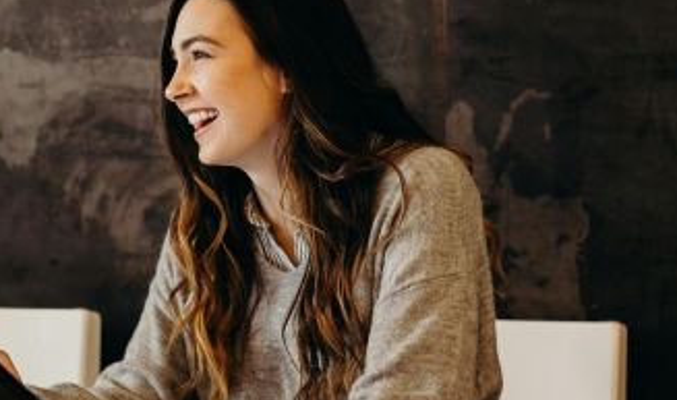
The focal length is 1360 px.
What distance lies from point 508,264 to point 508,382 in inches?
17.2

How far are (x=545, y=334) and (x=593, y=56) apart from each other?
0.61m

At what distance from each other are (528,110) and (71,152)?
3.21 feet

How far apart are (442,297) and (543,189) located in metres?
1.03

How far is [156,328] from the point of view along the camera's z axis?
1.87 meters

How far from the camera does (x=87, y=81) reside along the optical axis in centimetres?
286

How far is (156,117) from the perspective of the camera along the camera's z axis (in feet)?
9.29

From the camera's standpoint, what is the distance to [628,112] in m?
2.53

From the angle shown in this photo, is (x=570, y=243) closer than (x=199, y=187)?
No

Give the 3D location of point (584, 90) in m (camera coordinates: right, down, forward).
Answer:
(0.46, -0.20, 2.54)

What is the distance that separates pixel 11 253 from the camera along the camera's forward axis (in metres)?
2.92

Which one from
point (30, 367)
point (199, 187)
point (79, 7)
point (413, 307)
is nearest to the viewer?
point (413, 307)

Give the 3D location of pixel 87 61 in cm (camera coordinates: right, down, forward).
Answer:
(-53, -29, 285)

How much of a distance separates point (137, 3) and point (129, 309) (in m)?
0.64

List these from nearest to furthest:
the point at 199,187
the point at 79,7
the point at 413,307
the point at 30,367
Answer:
the point at 413,307 < the point at 199,187 < the point at 30,367 < the point at 79,7

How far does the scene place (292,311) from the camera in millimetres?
1739

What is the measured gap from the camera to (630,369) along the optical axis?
2.56 m

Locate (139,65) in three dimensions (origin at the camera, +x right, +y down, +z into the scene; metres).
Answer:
(-0.41, -0.28, 2.83)

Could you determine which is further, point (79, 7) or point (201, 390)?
point (79, 7)

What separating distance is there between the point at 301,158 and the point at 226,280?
19 cm

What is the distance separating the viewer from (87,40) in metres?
2.85

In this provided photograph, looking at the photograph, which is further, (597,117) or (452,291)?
(597,117)

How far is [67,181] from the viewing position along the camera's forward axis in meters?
2.89
